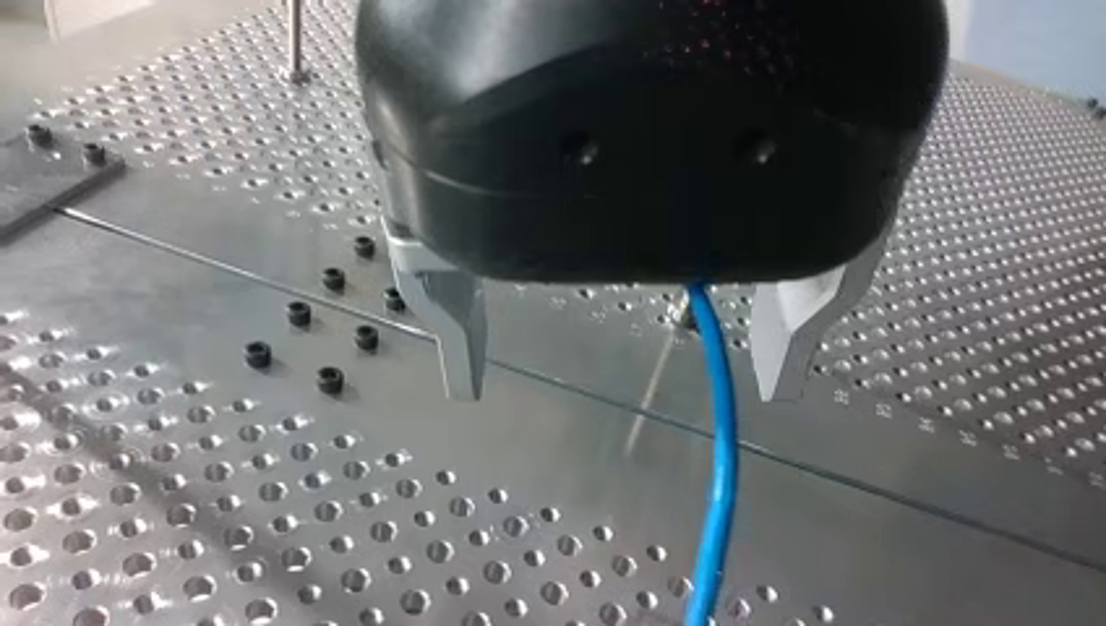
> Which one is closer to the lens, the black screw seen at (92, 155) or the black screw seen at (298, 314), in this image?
the black screw seen at (298, 314)
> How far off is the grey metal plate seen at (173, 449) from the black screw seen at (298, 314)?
79 mm
